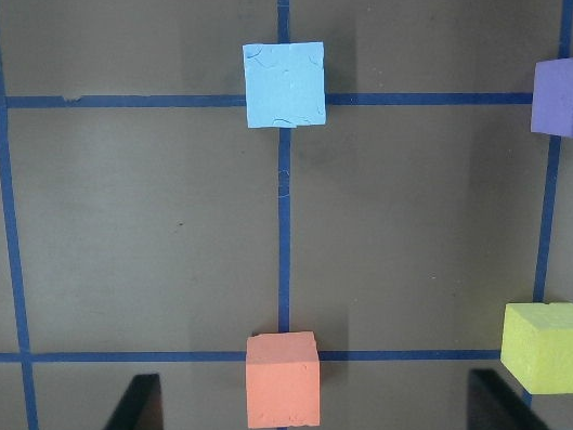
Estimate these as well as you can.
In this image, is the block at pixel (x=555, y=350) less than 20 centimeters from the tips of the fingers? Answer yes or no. No
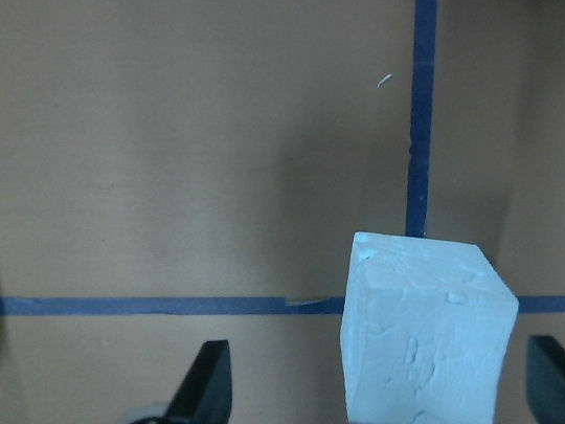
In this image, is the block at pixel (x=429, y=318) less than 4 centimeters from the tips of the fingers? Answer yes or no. Yes
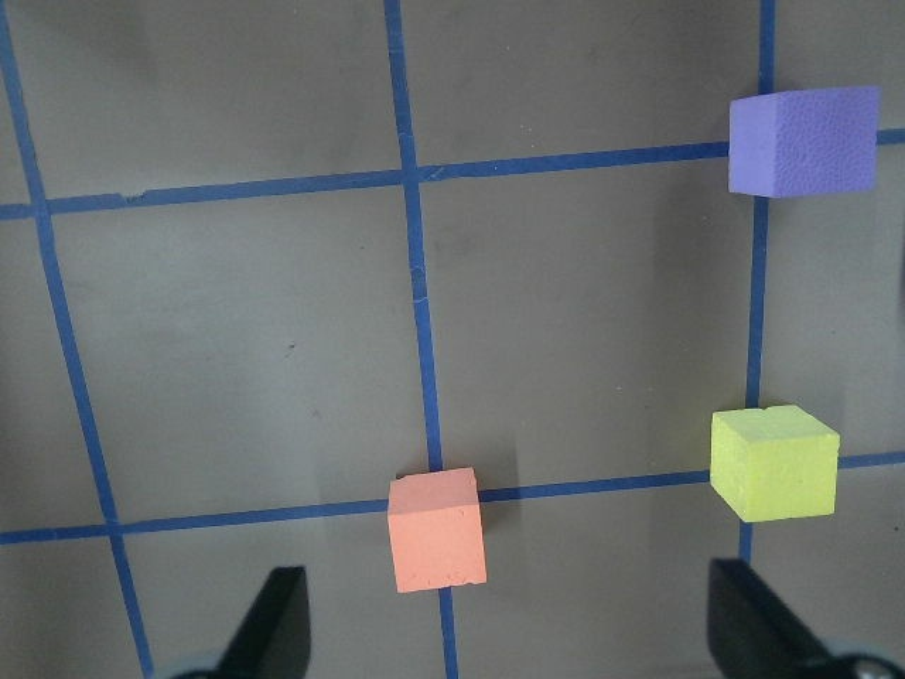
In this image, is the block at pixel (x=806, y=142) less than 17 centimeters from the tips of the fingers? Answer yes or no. No
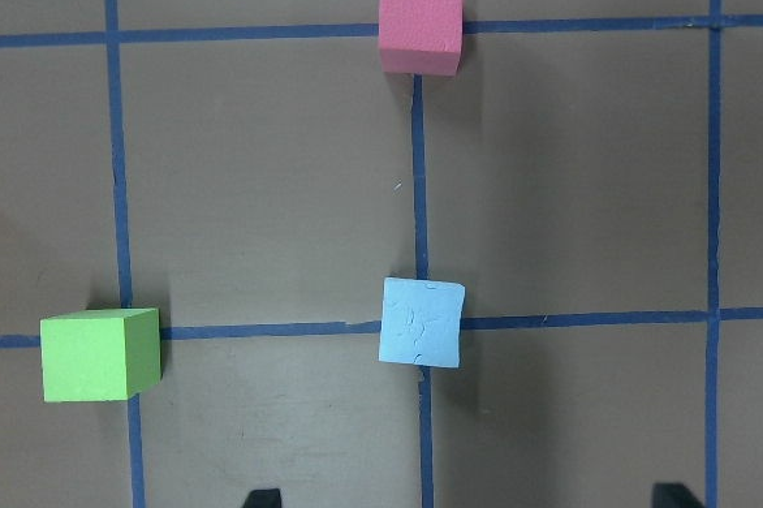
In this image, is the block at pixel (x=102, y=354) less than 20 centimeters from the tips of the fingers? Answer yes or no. No
